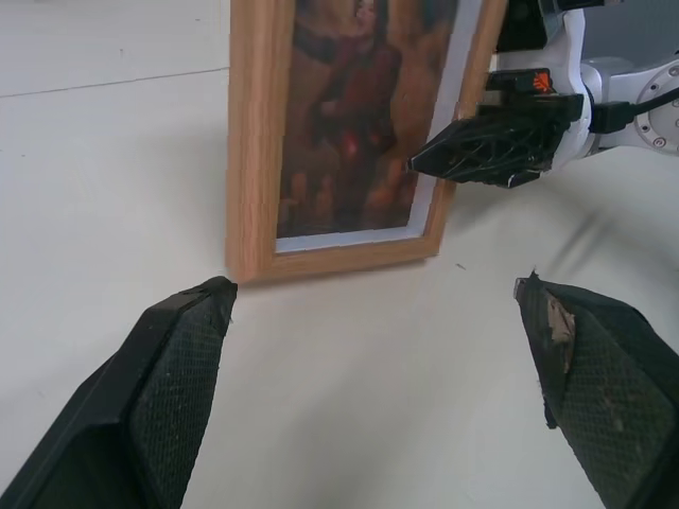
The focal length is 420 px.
farther item, the surface at (380, 478) vs the surface at (533, 18): The surface at (533, 18).
closer to camera (the surface at (376, 234) vs the surface at (558, 401)): The surface at (558, 401).
distance to the surface at (362, 316) minus distance to the surface at (216, 353): 0.116 metres.
distance camera to the surface at (616, 217): 0.339 metres.
Distance (the surface at (558, 401), the surface at (533, 18)): 0.205 metres.
distance between the surface at (376, 234) and the surface at (216, 353): 0.139 metres.
